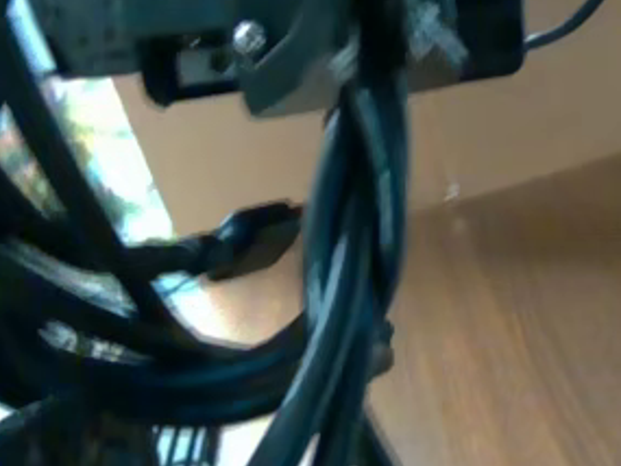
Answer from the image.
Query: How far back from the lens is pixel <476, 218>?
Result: Its depth is about 39 inches.
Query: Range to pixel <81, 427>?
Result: Around 4 inches.
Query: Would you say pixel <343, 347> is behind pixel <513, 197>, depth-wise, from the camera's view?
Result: no
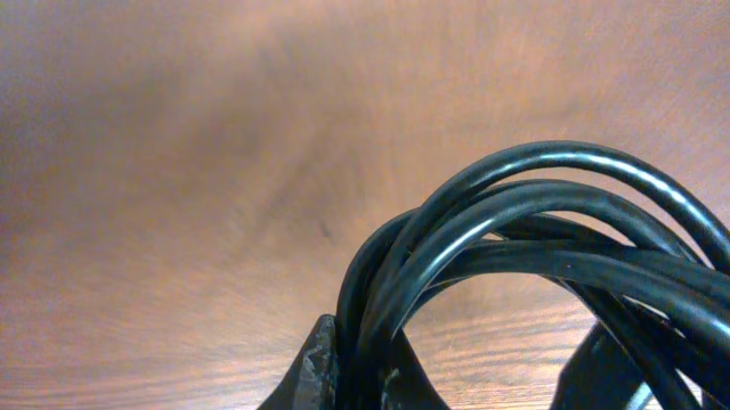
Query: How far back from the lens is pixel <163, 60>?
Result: Its depth is about 13 inches.
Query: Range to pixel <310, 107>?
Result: Around 11 inches.
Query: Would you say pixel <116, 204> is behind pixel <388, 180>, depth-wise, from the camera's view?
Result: yes
